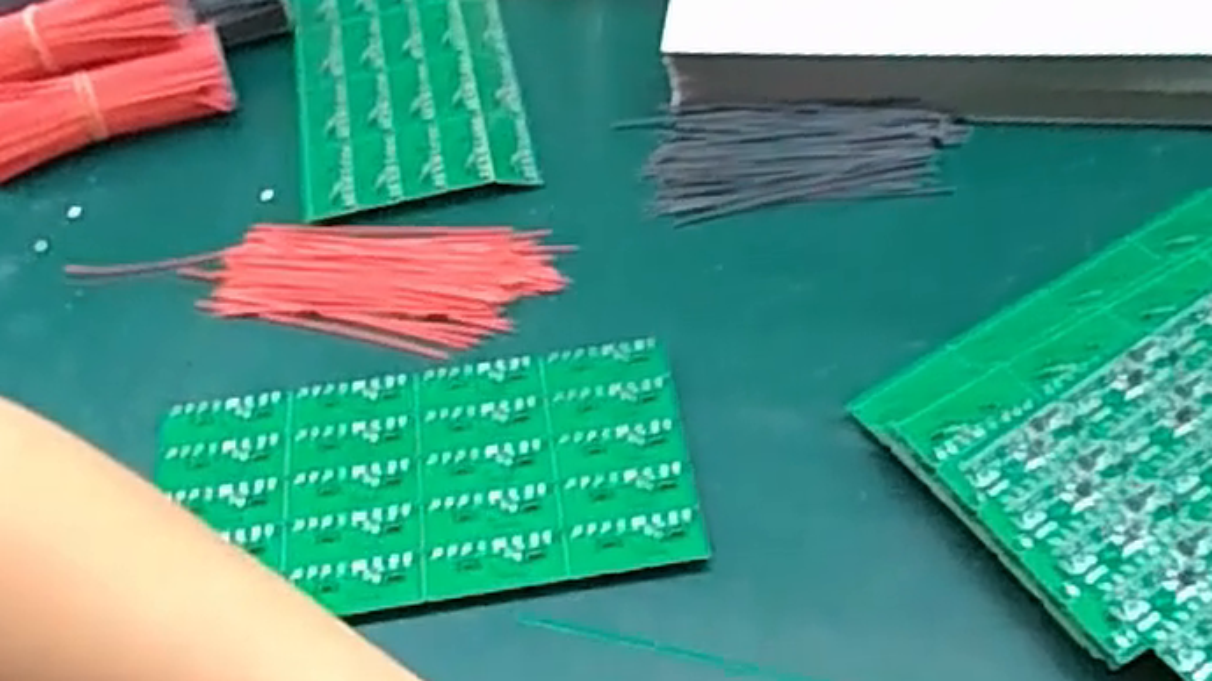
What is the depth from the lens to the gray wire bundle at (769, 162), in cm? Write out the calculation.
Opposite edges: (642, 169), (971, 130)
Physical span across the view: about 14.4 cm
Apparent span = sqrt((971 - 642)^2 + (169 - 130)^2) = 331 px
Focal length: about 1270 px
Distance from the camera = focal length * physical span / apparent span = 1270 * 14.4 / 331 = 55.3 cm
